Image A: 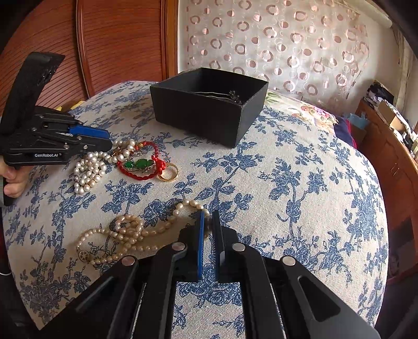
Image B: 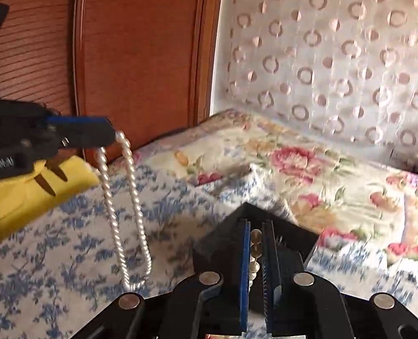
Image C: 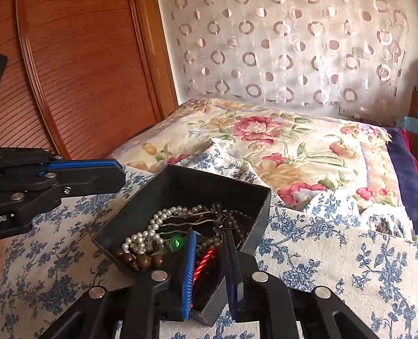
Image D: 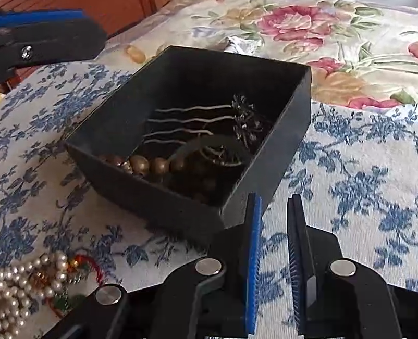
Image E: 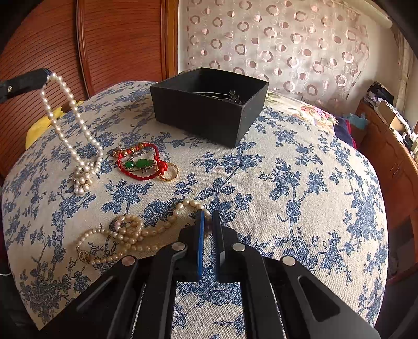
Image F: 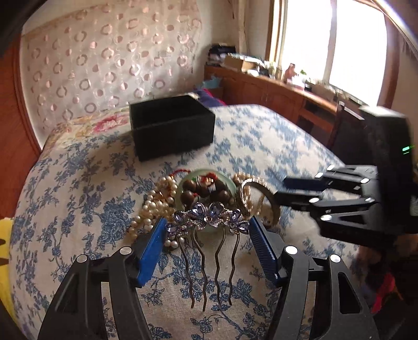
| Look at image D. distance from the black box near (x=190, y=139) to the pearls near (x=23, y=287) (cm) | 17.5 |
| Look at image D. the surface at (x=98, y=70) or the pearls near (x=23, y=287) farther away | surface at (x=98, y=70) |
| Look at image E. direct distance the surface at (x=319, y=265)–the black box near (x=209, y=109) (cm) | 18.9 |
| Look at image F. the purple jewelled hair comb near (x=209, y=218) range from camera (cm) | 11.6 |
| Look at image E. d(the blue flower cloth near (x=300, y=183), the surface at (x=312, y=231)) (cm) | 5.8 |
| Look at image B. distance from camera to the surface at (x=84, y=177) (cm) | 72.0 |
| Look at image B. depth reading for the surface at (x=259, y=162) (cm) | 117.8 |
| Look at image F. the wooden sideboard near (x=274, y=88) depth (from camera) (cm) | 121.5 |
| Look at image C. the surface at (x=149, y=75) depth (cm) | 118.5 |
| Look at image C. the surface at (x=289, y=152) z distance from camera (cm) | 83.5 |
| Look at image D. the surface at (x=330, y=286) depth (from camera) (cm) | 7.6 |
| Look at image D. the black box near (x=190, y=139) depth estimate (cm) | 24.7 |
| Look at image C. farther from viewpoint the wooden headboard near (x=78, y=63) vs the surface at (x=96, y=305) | wooden headboard near (x=78, y=63) |
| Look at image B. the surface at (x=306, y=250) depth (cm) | 34.1 |
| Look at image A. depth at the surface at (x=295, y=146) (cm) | 19.9 |
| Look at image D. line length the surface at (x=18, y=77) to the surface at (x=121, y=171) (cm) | 92.1 |
